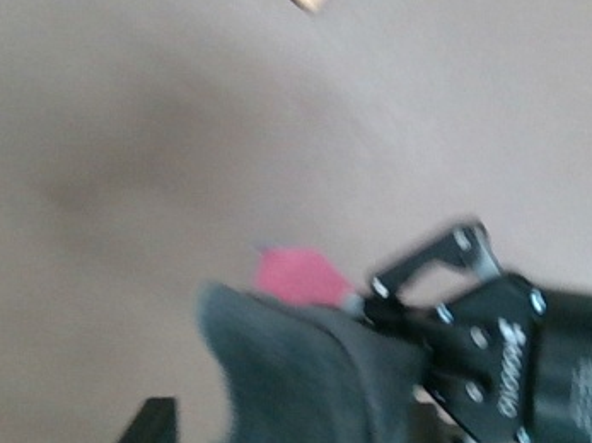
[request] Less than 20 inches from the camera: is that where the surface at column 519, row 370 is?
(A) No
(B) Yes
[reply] (B)
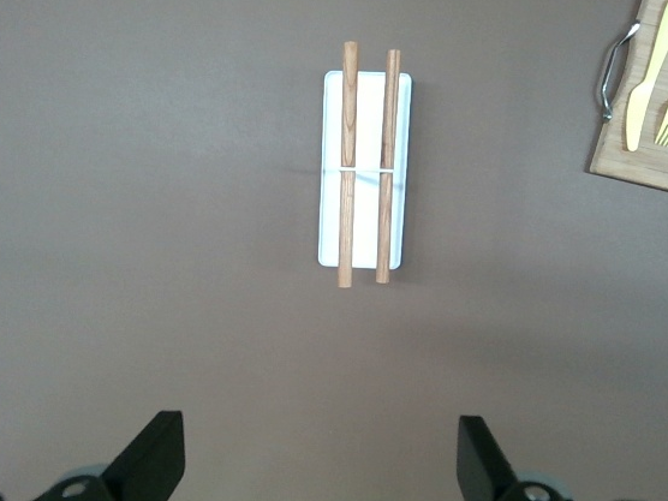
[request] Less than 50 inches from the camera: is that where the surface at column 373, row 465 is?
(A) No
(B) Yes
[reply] (B)
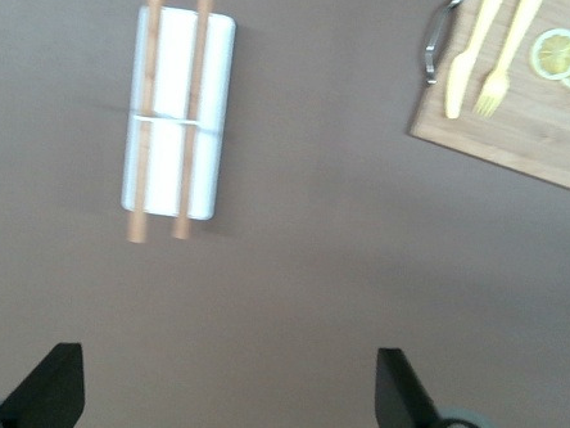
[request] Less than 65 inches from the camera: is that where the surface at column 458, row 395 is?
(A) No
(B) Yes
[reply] (B)
